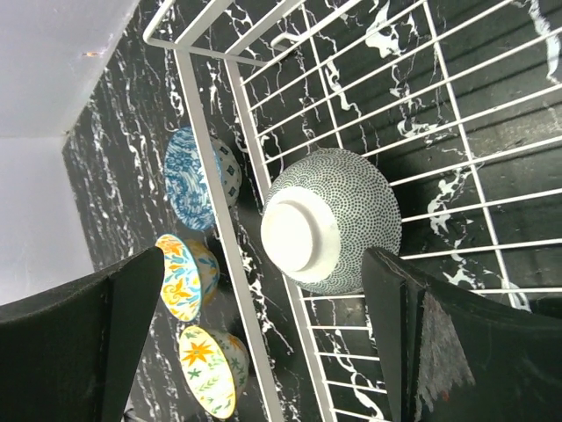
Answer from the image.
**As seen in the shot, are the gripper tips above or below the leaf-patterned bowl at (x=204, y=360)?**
above

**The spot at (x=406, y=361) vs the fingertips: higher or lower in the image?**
lower

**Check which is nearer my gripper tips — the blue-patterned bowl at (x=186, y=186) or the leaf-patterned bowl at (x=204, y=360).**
blue-patterned bowl

